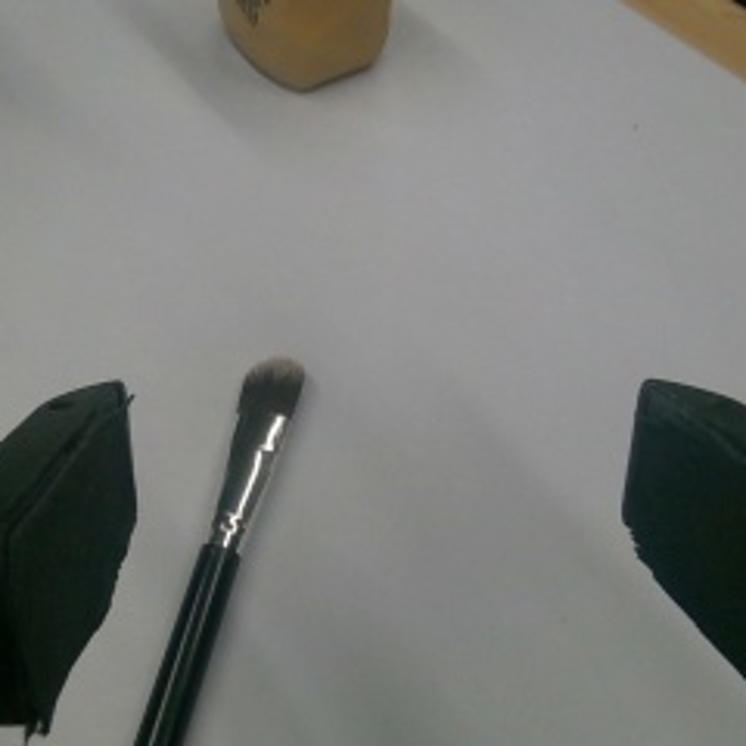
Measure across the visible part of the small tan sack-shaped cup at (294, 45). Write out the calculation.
Physical size ≈ 6.7 cm
Edges: (237, 45), (383, 45)
Size in the image = 383 − 237 = 146 px
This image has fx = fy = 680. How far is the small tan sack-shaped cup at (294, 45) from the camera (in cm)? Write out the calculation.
Depth = focal length × physical size / size in the image = 680 × 6.7 / 146 = 31.2 cm
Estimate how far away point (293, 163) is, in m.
0.29
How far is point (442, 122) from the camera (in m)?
0.31
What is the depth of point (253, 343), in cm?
23.7
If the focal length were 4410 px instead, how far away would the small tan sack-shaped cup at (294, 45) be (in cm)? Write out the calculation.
Depth = focal length × physical size / size in the image = 4410 × 6.7 / 146 = 202.4 cm
